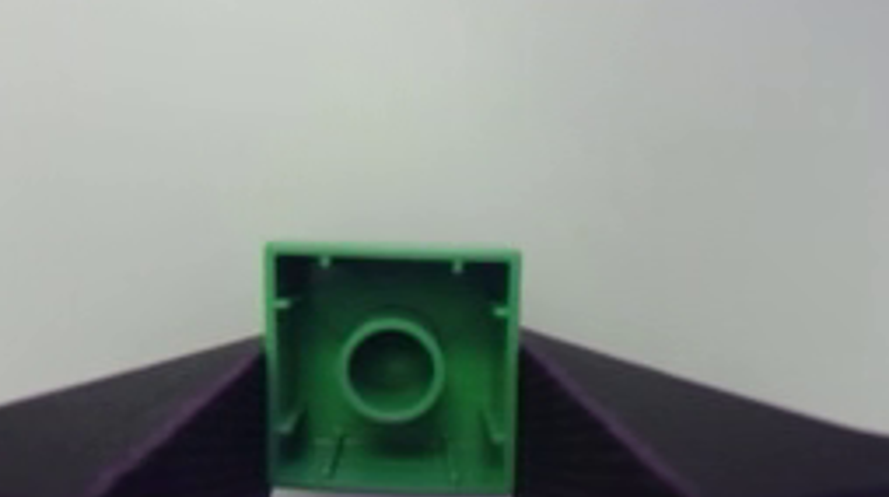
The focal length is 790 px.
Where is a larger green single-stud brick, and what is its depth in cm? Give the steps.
Pixel: (393, 320)
Edge pixels: (393, 250), (393, 491)
Size in the image = 491 - 250 = 241 px
Actual size ≈ 3.3 cm
Depth = focal length * actual size / size in the image = 790 * 3.3 / 241 = 10.8 cm
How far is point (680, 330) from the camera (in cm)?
13.3
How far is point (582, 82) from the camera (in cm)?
13.9
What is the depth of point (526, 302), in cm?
13.4
